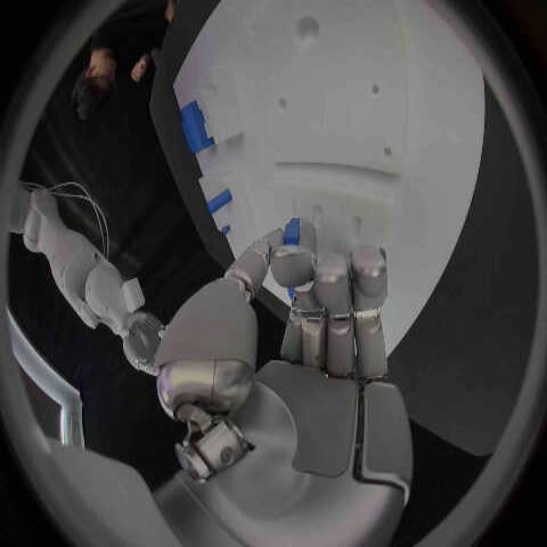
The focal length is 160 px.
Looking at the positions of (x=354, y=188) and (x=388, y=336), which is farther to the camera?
(x=388, y=336)

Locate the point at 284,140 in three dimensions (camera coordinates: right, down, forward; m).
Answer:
(0.006, -0.091, 0.116)

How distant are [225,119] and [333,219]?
141mm

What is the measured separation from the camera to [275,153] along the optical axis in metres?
0.129

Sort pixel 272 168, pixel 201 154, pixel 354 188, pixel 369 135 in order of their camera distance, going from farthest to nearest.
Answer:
pixel 201 154 > pixel 272 168 > pixel 354 188 > pixel 369 135

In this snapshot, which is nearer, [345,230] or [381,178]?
[381,178]

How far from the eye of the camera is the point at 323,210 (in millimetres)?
132

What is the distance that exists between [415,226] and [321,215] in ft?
0.262

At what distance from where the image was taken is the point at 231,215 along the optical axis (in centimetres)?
25.6

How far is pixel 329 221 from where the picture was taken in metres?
0.132

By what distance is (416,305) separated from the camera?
0.379ft

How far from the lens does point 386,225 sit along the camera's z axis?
3.91 inches

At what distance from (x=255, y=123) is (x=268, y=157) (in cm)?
3.1

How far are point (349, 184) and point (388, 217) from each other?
3.6 centimetres

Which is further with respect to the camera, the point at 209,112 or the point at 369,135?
the point at 209,112

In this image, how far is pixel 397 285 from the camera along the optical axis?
0.122 metres

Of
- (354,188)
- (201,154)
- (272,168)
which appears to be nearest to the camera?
(354,188)

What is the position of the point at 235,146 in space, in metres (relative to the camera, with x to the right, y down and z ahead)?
(-0.050, -0.122, 0.160)

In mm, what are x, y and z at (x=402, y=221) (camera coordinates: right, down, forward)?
(94, -31, 92)

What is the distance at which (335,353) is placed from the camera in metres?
0.084

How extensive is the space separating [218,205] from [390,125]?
7.99 inches

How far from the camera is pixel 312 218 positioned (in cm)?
14.3

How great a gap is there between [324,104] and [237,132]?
95mm
